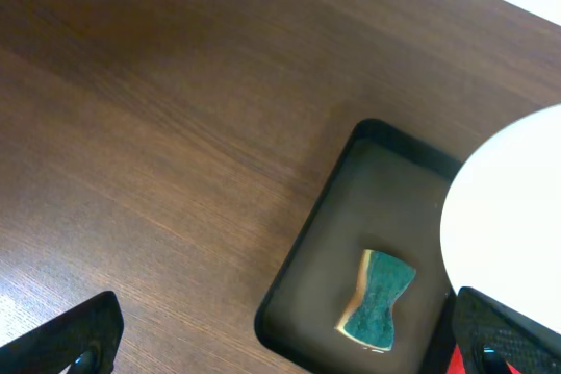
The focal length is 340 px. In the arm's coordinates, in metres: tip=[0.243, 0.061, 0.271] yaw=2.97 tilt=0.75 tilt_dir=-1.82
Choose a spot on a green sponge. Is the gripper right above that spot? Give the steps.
Green sponge: at (387, 274)
Spot straight below the gripper: (270, 295)
Offset right in the picture ≈ 0.120 m
Offset up in the picture ≈ 0.022 m
Picture right, in the arm's axes = (cos(yaw), sin(yaw)) = (cos(2.97), sin(2.97)) = (-0.985, 0.171)
Picture up, in the arm's axes = (-sin(yaw), cos(yaw)) = (-0.171, -0.985)
Move = offset right × picture right + offset up × picture up = 0.120 × (-0.985, 0.171) + 0.022 × (-0.171, -0.985) = (-0.122, -0.001) m
New position = tip + move = (0.243, 0.061) + (-0.122, -0.001) = (0.121, 0.060) m
Distance to move = √((-0.122)² + (-0.001)²) = 0.122 m
Lined up (within 0.02 m)? 0.122 ≥ 0.02, so no
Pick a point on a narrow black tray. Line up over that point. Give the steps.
Narrow black tray: at (374, 130)
Spot straight below the gripper: (270, 295)
Offset right in the picture ≈ 0.120 m
Offset up in the picture ≈ 0.190 m
Picture right, in the arm's axes = (cos(yaw), sin(yaw)) = (cos(2.97), sin(2.97)) = (-0.985, 0.171)
Picture up, in the arm's axes = (-sin(yaw), cos(yaw)) = (-0.171, -0.985)
Move = offset right × picture right + offset up × picture up = 0.120 × (-0.985, 0.171) + 0.190 × (-0.171, -0.985) = (-0.151, -0.167) m
New position = tip + move = (0.243, 0.061) + (-0.151, -0.167) = (0.092, -0.106) m
Distance to move = √((-0.151)² + (-0.167)²) = 0.225 m
Lined up already (within 0.02 m)? 0.225 ≥ 0.02, so no
